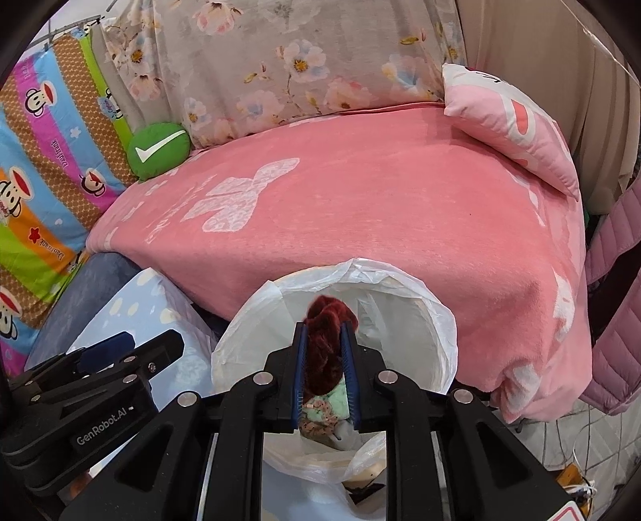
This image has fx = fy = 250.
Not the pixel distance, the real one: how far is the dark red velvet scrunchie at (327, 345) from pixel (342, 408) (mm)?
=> 290 mm.
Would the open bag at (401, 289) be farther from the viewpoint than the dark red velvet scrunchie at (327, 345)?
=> Yes.
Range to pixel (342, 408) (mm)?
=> 349 mm.
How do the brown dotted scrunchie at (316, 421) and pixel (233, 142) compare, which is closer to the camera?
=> The brown dotted scrunchie at (316, 421).
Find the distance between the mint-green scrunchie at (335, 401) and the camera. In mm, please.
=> 359 mm.
